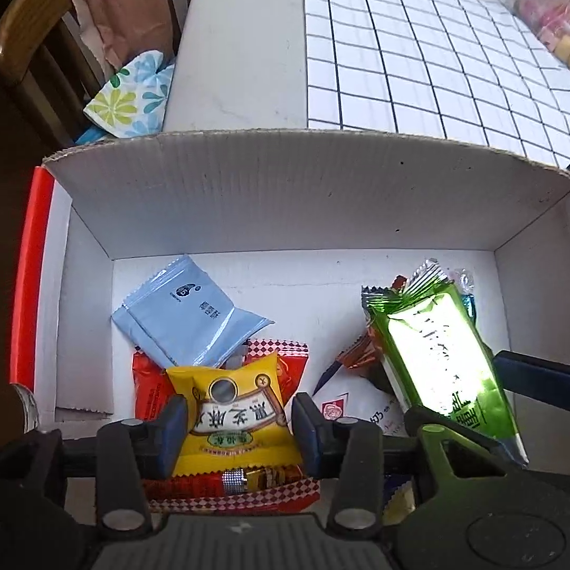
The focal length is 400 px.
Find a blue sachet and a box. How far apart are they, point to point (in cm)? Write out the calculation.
Blue sachet: at (186, 316), depth ≈ 20.8 cm
Box: at (297, 190), depth ≈ 18.4 cm
Offset in the image plane ≈ 8.3 cm
Depth offset = 20.8 - 18.4 = 2.4 cm
Straight-line distance = √(offset in the image plane² + depth offset²) = √(8.3² + 2.4²) = 8.6 cm
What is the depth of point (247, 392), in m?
0.150
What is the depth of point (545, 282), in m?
0.190
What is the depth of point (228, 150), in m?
0.156
